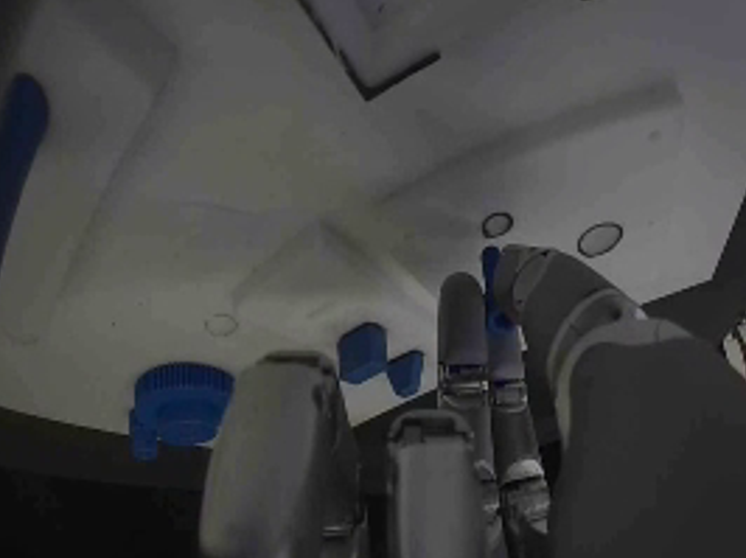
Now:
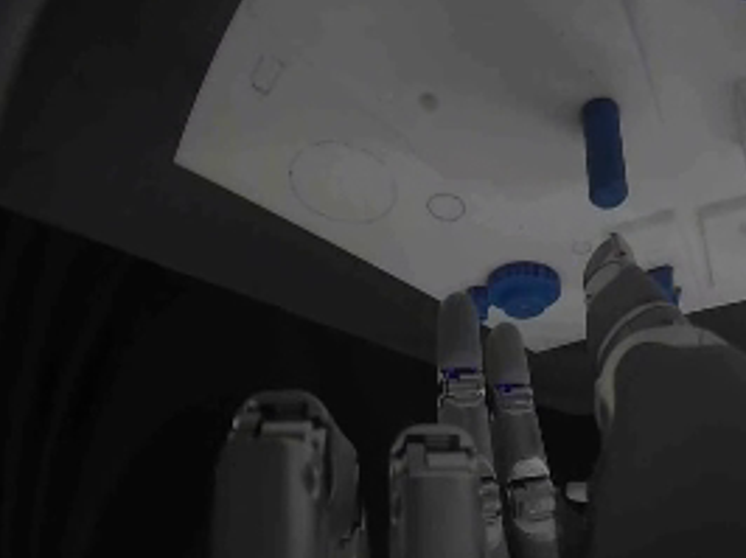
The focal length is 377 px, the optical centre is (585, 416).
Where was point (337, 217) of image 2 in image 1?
out of view
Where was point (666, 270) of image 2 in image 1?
[372, 331]
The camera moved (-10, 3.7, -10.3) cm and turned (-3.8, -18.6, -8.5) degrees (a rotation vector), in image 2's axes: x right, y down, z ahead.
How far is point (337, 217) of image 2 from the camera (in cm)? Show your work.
Match in image 1: out of view, so can't triangulate
Depth ~ 19.0 cm
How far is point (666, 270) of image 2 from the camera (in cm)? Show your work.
Match in image 1: (372, 331)
Lens distortion: too large to triangulate
Depth ~ 27.8 cm
